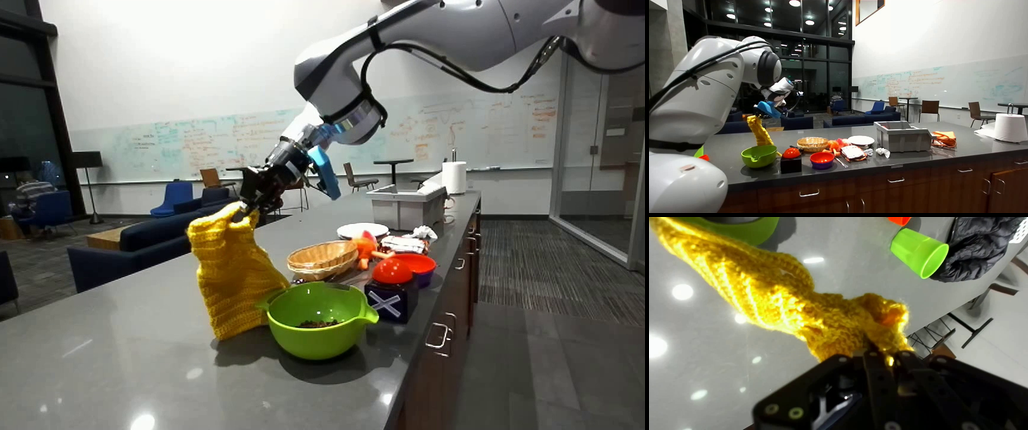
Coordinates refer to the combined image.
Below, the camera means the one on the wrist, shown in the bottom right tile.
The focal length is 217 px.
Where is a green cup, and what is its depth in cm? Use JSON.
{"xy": [918, 252], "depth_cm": 47.4}
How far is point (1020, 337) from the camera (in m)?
2.818
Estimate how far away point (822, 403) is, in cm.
10.4
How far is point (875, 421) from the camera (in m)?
0.071
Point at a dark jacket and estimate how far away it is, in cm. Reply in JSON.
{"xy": [974, 250], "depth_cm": 72.7}
